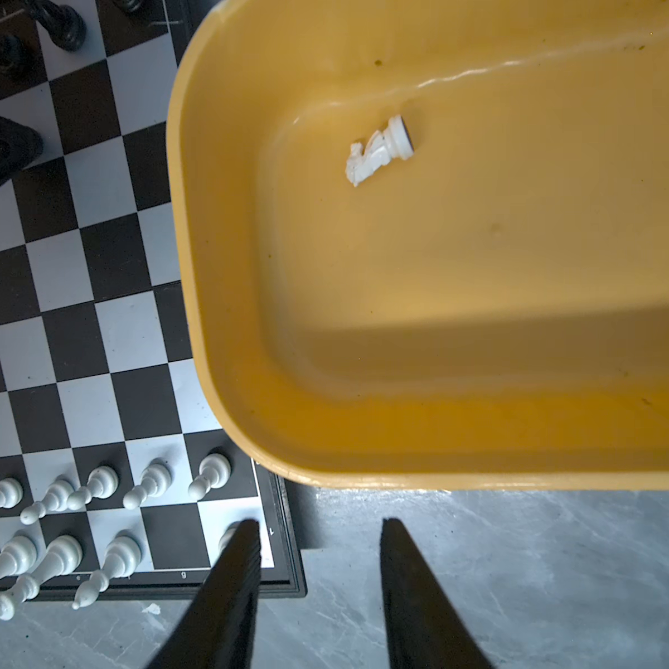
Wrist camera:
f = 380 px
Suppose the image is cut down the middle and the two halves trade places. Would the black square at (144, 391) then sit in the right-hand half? yes
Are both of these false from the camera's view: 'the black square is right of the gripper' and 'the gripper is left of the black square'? yes
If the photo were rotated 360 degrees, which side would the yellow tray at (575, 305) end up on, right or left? right
